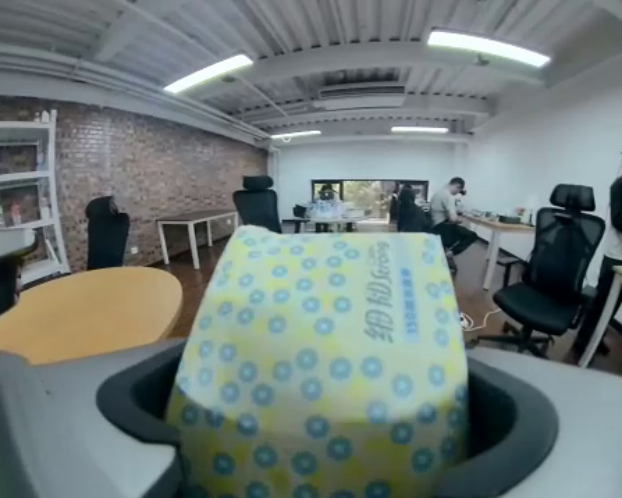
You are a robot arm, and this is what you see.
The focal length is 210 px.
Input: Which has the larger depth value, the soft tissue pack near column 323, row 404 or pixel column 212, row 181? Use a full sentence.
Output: Comparing how far the soft tissue pack near column 323, row 404 and pixel column 212, row 181 are from the camera, the farther is pixel column 212, row 181.
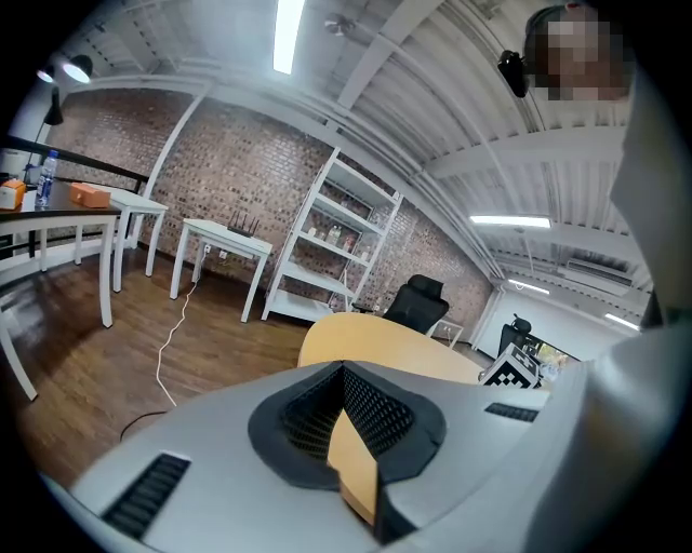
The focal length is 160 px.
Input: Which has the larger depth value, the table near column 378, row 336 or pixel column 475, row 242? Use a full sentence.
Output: Comparing how far the table near column 378, row 336 and pixel column 475, row 242 are from the camera, the farther is pixel column 475, row 242.
